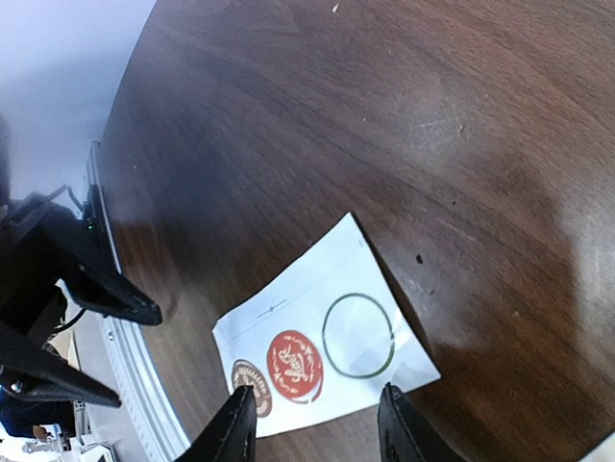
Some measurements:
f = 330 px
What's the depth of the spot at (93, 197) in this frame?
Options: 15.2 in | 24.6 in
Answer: 15.2 in
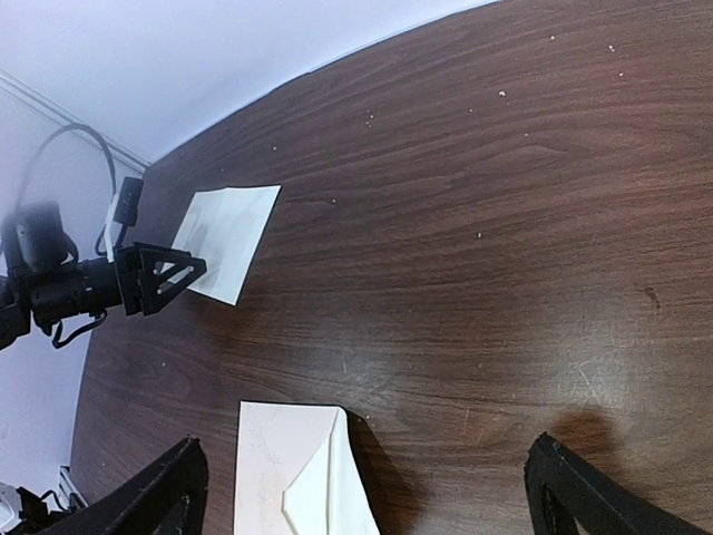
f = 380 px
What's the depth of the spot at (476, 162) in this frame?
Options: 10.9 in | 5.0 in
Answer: 10.9 in
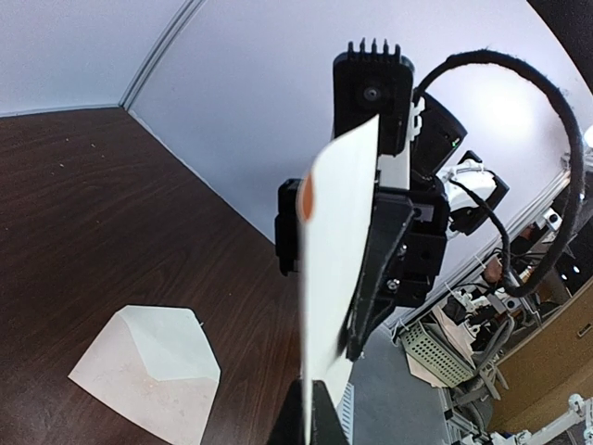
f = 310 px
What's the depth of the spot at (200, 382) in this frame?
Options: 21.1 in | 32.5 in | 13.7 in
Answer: 13.7 in
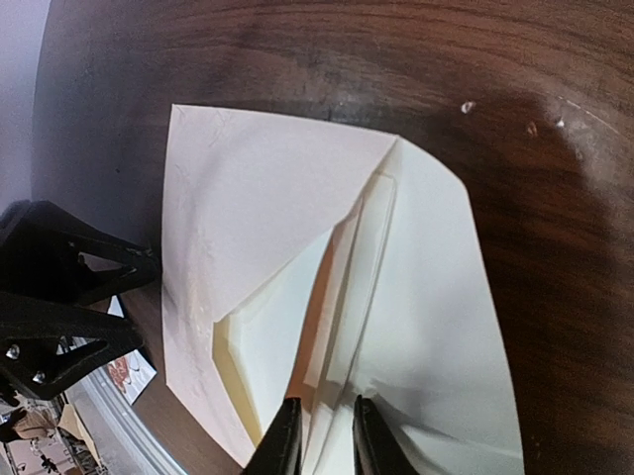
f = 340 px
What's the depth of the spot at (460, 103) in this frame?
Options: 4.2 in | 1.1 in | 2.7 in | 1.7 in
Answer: 2.7 in
